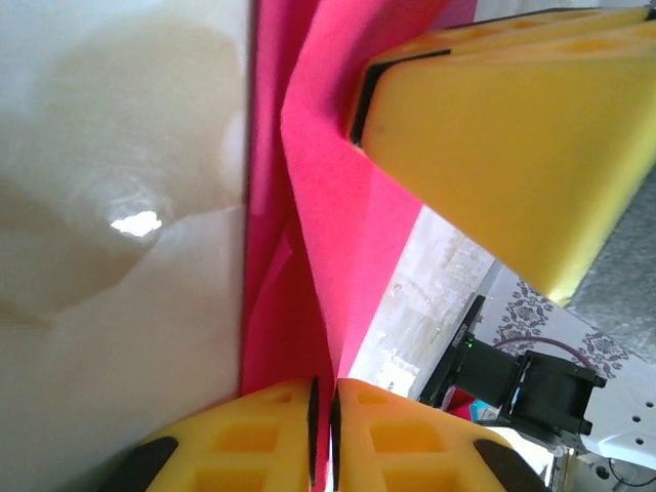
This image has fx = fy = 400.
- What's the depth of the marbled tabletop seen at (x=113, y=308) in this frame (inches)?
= 1.9
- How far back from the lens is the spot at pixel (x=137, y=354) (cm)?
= 5.6
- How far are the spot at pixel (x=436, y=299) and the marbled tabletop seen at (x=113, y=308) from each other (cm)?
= 22.8
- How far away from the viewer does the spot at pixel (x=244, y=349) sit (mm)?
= 77
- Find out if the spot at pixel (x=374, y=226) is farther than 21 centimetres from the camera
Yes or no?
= no
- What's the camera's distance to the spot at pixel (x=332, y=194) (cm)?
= 7.6
